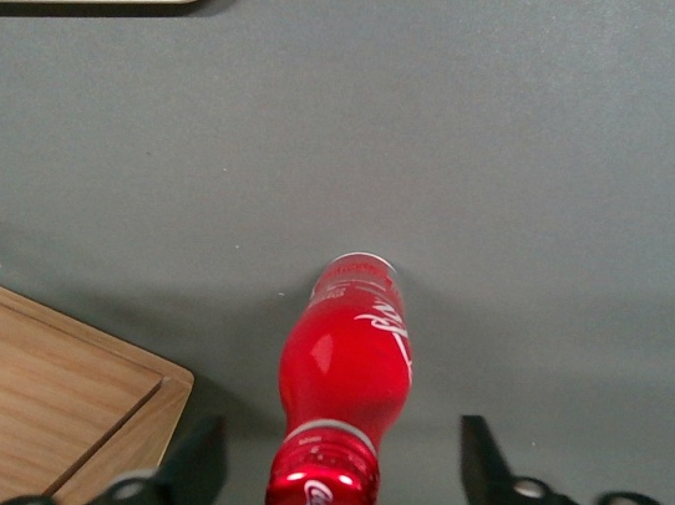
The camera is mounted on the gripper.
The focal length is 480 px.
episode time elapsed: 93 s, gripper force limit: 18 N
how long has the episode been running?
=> The episode has been running for 93 s.
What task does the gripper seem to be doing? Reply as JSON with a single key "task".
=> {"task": "reaching for or picking up a red bottle"}
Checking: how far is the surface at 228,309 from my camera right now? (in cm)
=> approximately 29.9 cm
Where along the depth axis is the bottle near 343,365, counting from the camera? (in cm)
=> approximately 16.1 cm
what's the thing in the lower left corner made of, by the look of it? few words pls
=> Looks like wood
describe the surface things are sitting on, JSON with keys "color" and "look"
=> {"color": "grey", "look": "flat and mostly plain, with a few small specks"}
